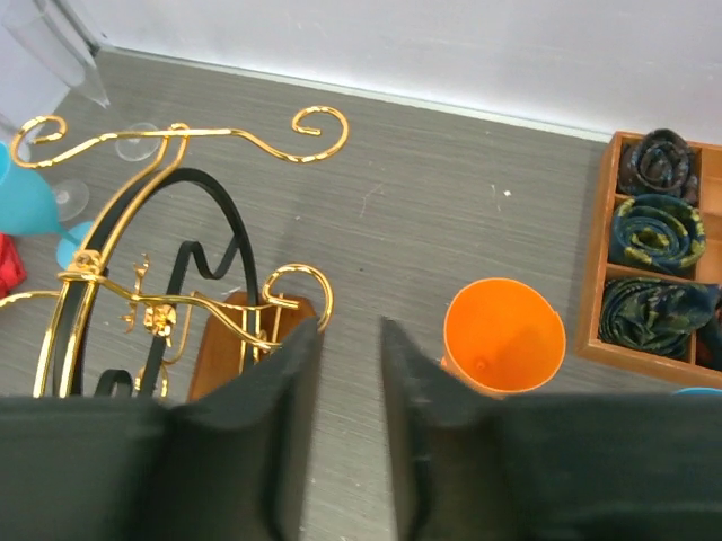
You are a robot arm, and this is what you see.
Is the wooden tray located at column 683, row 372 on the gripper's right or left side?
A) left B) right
B)
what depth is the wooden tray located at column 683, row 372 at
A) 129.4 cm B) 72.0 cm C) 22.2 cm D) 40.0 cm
D)
